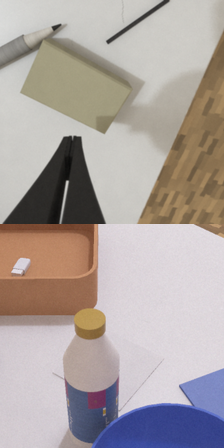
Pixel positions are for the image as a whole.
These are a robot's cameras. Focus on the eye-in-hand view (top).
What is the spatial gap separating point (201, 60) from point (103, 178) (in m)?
0.134

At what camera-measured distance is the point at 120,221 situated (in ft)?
0.761

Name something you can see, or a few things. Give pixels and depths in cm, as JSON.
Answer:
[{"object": "block", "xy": [75, 86], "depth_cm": 14.8}]

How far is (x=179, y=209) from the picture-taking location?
1498 mm

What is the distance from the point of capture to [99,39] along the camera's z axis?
0.536ft

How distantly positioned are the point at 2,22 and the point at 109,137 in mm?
124

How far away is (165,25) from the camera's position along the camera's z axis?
6.45 inches

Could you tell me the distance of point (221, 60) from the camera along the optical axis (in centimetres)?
114.6

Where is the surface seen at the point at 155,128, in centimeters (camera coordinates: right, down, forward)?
(3.8, 1.5, 19.5)

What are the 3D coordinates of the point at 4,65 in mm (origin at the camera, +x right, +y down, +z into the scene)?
(-83, -36, 164)

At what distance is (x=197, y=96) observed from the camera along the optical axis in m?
1.208

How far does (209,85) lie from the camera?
1.190 meters

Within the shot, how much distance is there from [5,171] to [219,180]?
1.506m

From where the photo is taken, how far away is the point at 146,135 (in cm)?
19.7
